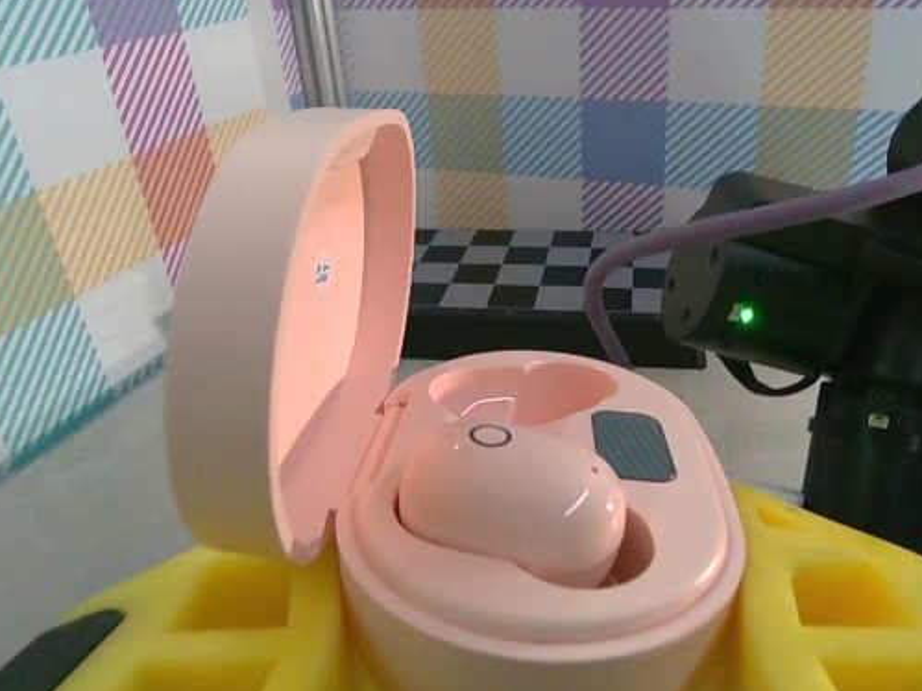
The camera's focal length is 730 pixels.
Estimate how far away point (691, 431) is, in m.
0.086
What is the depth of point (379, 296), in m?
0.100
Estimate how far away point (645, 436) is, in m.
0.084
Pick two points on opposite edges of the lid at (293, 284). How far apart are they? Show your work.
Real size ≈ 3.9 cm
Edges: (251, 551), (321, 109)
Apparent size = √((321 − 251)² + (551 − 109)²) = 448 px
